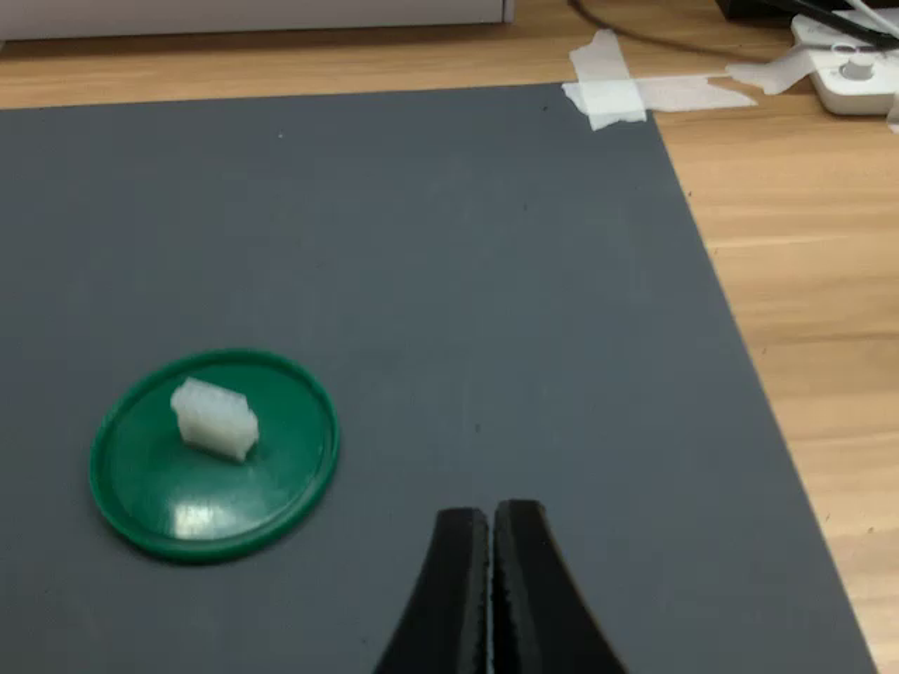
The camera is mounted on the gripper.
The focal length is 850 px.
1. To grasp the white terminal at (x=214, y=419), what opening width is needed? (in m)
My estimate is 0.022 meters.
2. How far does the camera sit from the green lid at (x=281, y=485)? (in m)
It's 0.295 meters away.
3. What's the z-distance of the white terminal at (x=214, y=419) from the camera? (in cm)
Depth: 29.5 centimeters.
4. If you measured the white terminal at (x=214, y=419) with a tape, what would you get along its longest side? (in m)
It measures roughly 0.032 meters.
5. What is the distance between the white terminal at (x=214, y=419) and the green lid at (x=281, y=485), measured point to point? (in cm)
Just about 3.2 centimeters.
